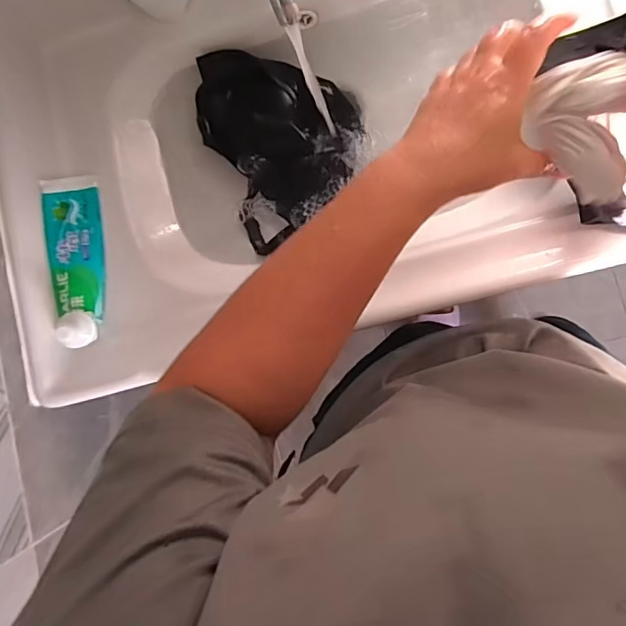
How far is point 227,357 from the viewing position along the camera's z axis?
0.30 m

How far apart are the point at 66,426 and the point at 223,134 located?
350 mm

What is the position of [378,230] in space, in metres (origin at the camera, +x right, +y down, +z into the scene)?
(0.042, -0.053, 0.299)

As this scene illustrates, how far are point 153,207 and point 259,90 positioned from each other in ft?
0.57

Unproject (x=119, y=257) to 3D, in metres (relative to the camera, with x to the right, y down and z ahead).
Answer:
(-0.203, -0.066, 0.560)

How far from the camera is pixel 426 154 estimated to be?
0.945 feet

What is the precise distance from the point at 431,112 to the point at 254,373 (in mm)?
202

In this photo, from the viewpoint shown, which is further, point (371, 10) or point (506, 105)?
point (371, 10)

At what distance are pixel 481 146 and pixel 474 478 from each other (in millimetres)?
192

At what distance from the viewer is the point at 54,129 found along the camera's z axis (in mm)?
555

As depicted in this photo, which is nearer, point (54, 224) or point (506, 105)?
point (506, 105)

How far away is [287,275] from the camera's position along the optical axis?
303 mm

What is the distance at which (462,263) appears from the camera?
0.46m

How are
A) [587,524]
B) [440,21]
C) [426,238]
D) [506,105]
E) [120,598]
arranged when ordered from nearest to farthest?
[587,524] < [120,598] < [506,105] < [426,238] < [440,21]

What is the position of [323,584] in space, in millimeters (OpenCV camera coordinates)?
(5, 87, 178)

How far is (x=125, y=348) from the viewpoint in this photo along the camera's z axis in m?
0.57

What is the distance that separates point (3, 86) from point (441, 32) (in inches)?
19.13

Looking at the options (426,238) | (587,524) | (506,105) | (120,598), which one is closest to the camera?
(587,524)

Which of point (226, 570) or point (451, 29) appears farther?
point (451, 29)

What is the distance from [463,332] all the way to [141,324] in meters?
0.35

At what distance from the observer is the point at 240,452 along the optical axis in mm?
283

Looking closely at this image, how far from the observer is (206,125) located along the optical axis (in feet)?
1.84

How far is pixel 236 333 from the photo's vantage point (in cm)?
30.3
